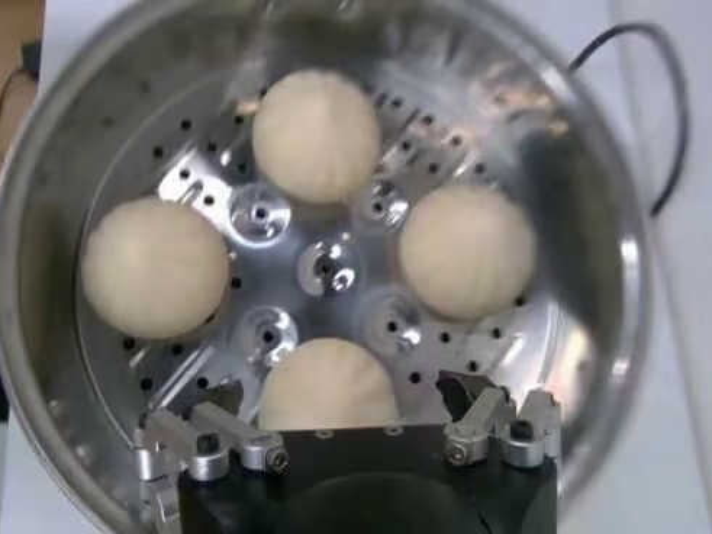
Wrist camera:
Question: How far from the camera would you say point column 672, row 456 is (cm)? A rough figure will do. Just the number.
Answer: 45

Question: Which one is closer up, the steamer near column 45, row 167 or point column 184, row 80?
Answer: steamer near column 45, row 167

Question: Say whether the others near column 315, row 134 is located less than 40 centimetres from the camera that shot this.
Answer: Yes

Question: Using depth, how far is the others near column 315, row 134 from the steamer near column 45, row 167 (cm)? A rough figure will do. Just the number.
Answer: 13

